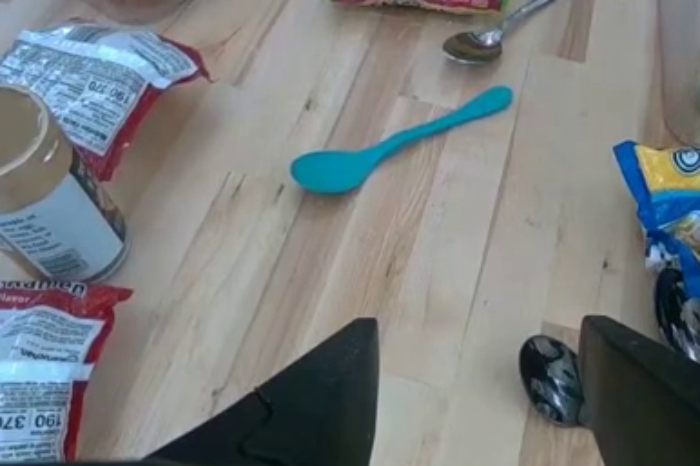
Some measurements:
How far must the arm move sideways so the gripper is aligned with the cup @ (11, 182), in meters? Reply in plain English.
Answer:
The sideways correction needed to align the end effector with the cup @ (11, 182) is 0.195 m to the left.
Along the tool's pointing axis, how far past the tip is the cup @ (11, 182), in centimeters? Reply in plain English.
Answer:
Ignoring sideways offset, the cup @ (11, 182) is ahead of the fingertips along the gripper's pointing direction by 14.9 cm.
